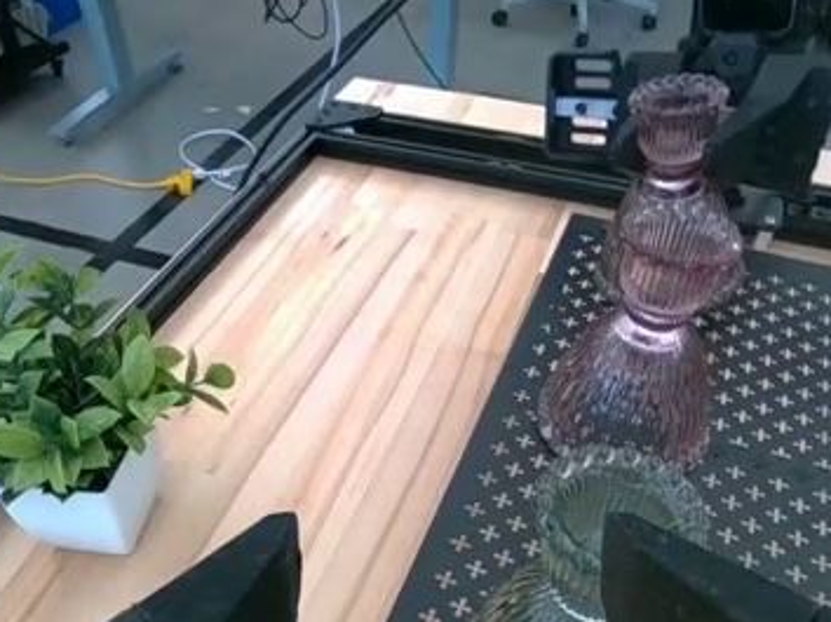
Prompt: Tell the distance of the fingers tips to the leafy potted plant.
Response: 0.279m

